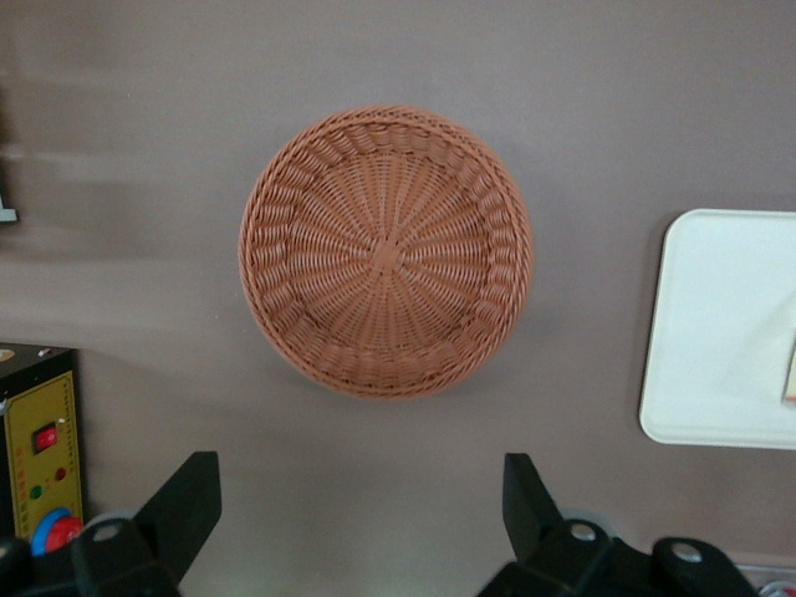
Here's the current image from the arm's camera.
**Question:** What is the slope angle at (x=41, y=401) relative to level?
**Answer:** approx. 89 degrees

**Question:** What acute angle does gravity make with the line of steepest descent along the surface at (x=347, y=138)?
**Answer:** approx. 29 degrees

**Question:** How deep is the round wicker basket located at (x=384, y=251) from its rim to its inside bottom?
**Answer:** approx. 4.9 centimetres

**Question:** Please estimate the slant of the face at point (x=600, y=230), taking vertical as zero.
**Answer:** approx. 90 degrees

